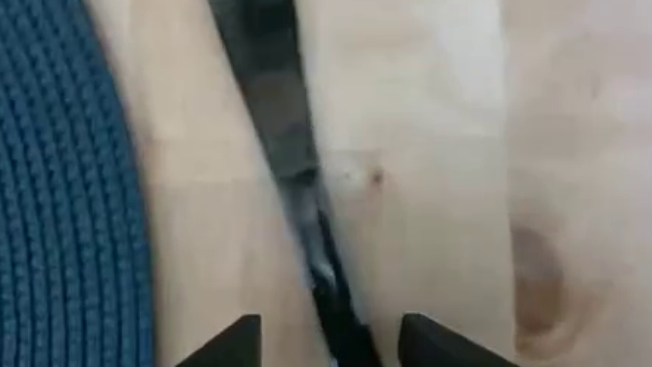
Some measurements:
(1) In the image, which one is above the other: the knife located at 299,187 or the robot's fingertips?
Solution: the knife located at 299,187
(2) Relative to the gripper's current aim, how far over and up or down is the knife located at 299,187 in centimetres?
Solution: 0.7cm to the left; 3.0cm up
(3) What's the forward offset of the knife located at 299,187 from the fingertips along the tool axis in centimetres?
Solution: 1.4cm
